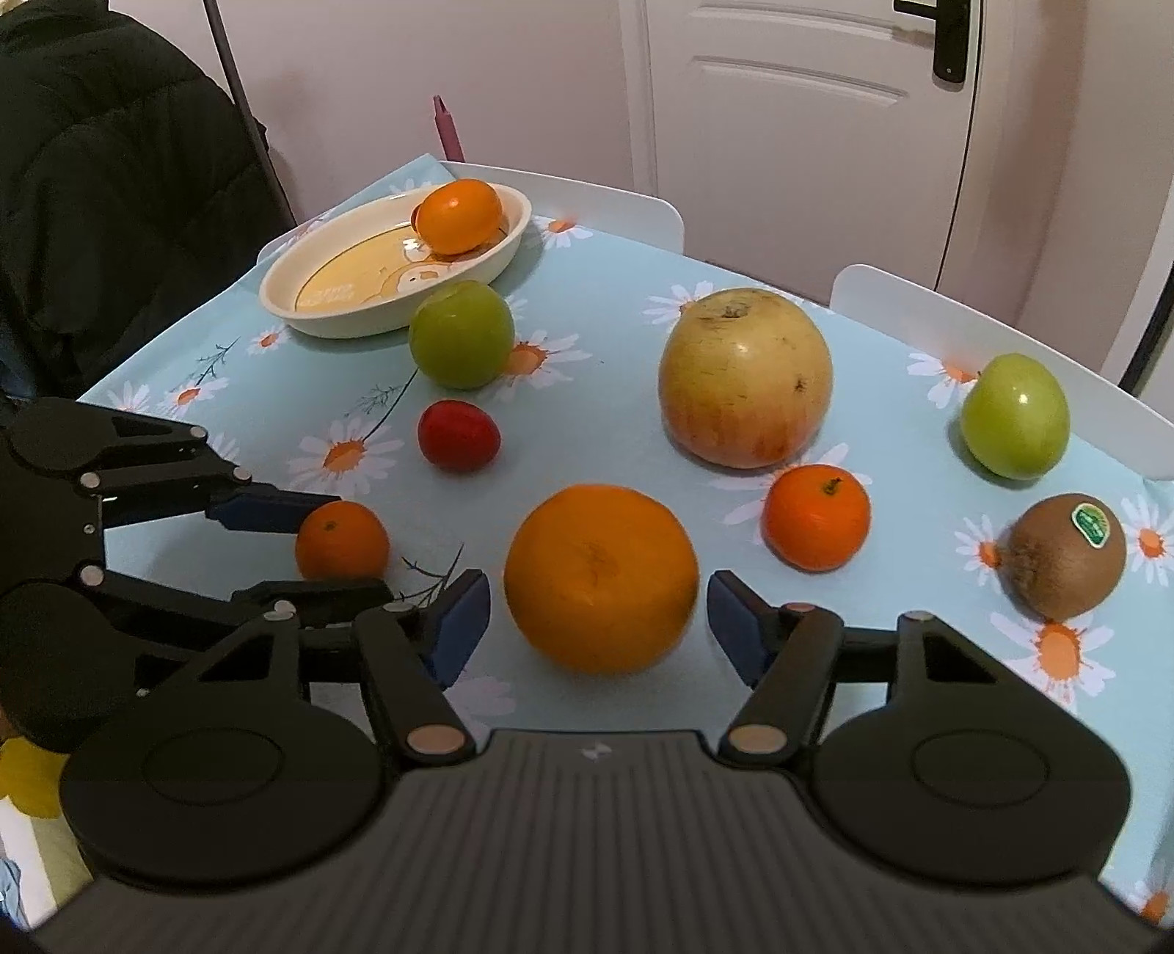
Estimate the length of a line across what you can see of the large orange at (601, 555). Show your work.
True size: about 5.4 cm
Endpoints: (601, 484), (601, 674)
Apparent size = 674 - 484 = 190 px
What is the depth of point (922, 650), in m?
0.072
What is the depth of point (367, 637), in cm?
8.2
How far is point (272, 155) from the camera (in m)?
0.671
